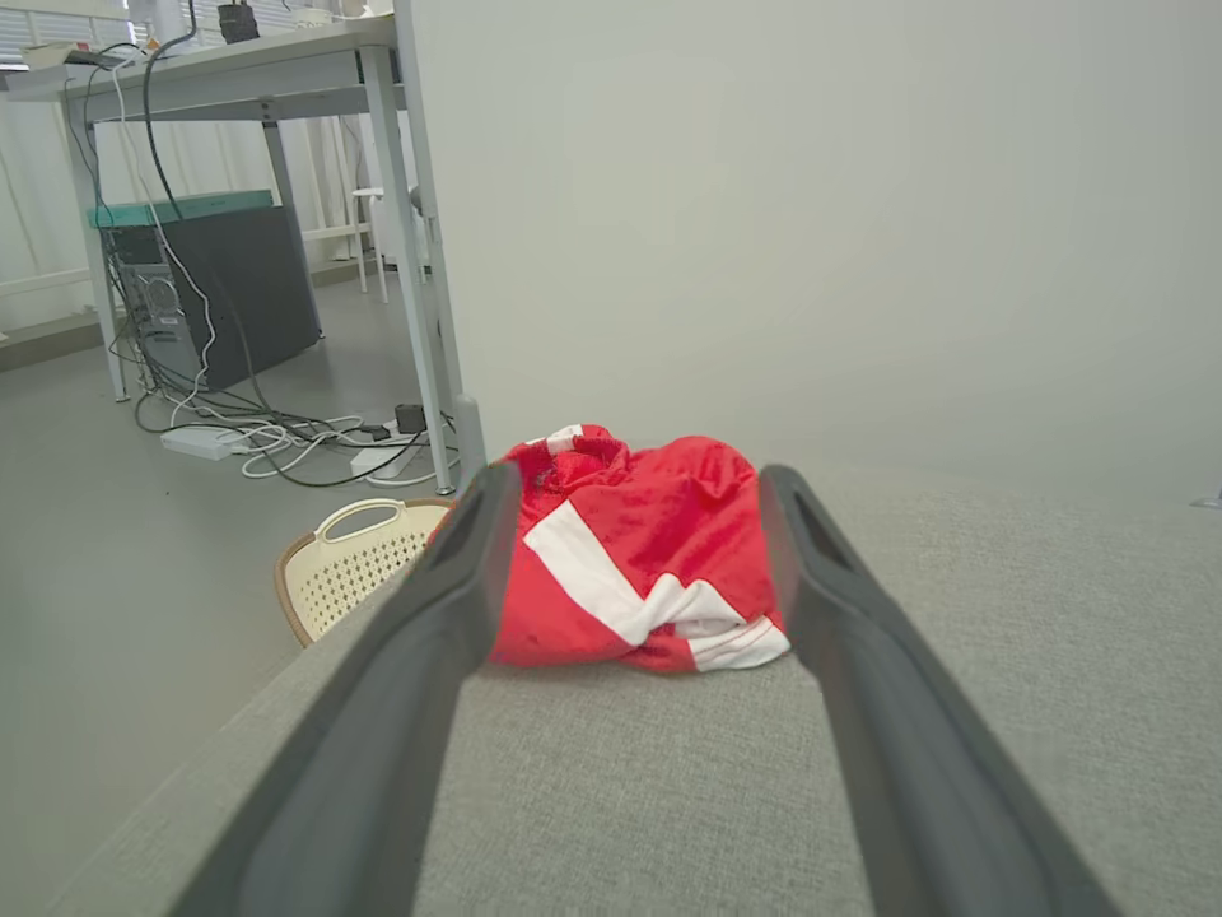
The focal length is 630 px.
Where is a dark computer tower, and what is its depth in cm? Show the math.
Pixel: (232, 243)
Endpoints: (188, 199), (245, 377)
Size in pixels = √((245 − 188)² + (377 − 199)²) = 187 px
True size ≈ 50.0 cm
Depth = focal length × true size / size in pixels = 630 × 50.0 / 187 = 168.4 cm
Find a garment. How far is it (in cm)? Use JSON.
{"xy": [639, 587], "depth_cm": 30.1}
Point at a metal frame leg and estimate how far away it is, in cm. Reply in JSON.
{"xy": [373, 55], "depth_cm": 91.2}
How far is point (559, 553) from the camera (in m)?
0.31
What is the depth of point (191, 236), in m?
1.60
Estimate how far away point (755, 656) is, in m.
0.28
